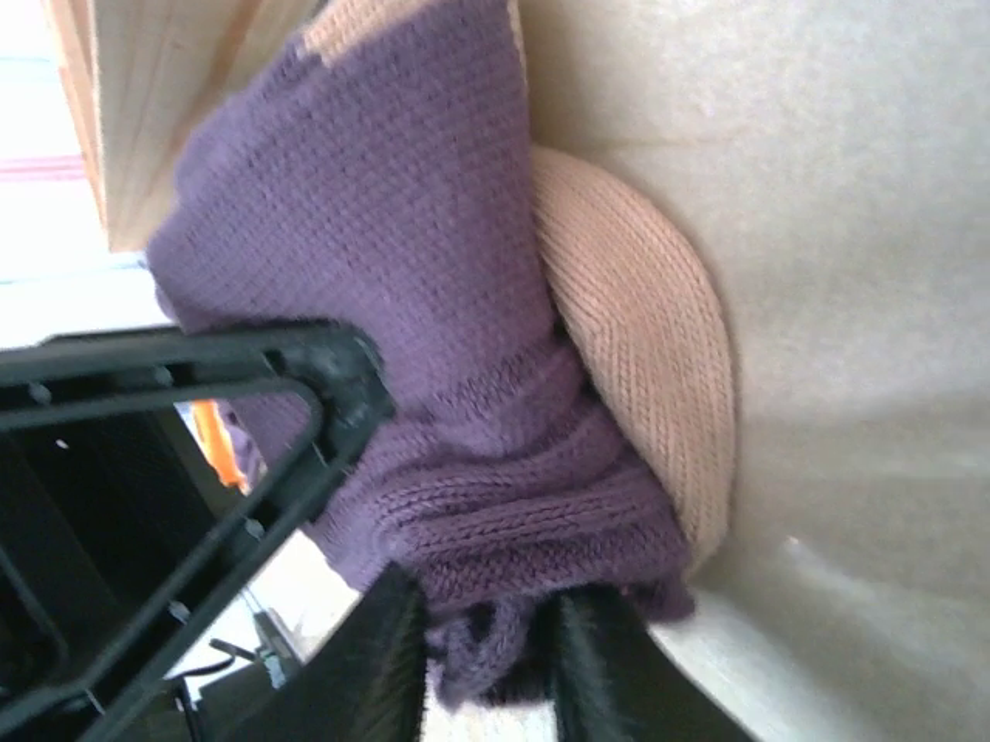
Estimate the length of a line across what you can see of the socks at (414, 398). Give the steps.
True span ≈ 8.5 cm
Endpoints: (295, 35), (504, 672)
Span in pixels = sqrt((504 - 295)^2 + (672 - 35)^2) = 670 px
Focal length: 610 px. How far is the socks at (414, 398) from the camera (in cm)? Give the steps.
Distance = focal length * true span / span in pixels = 610 * 8.5 / 670 = 7.7 cm
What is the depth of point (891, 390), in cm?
6.3
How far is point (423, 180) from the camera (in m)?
0.073
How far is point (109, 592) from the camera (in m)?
0.098
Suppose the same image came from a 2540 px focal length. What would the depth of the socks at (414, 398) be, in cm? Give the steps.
Distance = focal length * true span / span in pixels = 2540 * 8.5 / 670 = 32.2 cm
